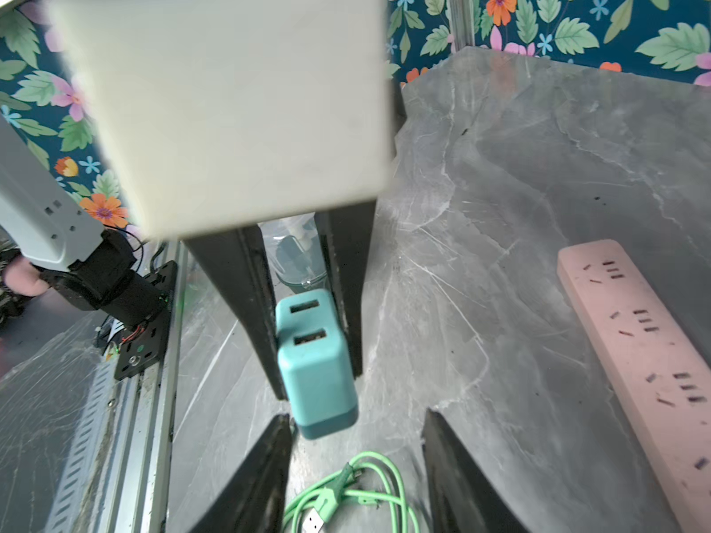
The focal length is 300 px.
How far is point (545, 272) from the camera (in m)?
0.28
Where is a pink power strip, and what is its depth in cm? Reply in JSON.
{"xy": [663, 383], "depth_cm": 18.3}
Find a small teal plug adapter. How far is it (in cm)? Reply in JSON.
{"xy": [317, 374], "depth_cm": 10.5}
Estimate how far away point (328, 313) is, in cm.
11.9
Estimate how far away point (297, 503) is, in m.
0.23
